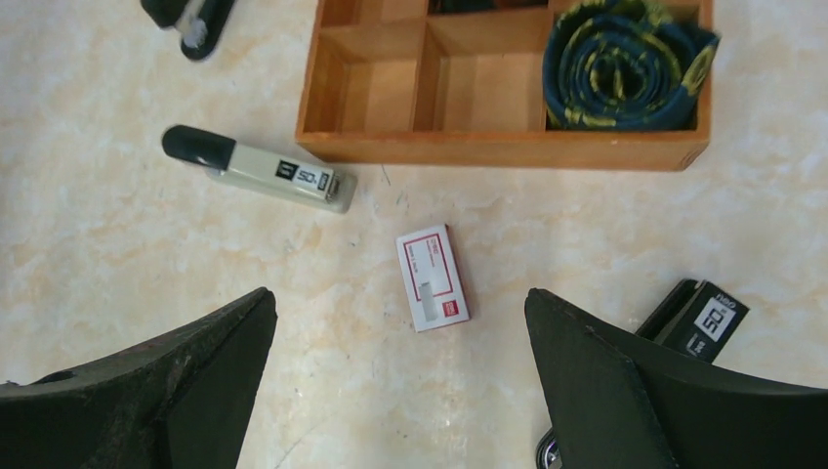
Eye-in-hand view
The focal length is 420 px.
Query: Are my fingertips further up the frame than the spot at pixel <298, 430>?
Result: Yes.
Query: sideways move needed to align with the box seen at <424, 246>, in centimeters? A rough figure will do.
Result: It comes to 1 centimeter to the right.
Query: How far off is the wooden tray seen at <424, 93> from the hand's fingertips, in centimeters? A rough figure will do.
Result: Looks like 20 centimeters.
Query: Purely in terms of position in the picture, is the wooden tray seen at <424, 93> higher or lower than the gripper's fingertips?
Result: In the picture, the wooden tray seen at <424, 93> appears higher than the gripper's fingertips.
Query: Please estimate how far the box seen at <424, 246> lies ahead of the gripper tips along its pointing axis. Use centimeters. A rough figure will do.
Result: 11 centimeters along the approach axis.
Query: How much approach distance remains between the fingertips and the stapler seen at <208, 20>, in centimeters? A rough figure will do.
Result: 34 centimeters ahead.
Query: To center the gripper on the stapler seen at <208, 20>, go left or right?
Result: Left for the stapler seen at <208, 20>.
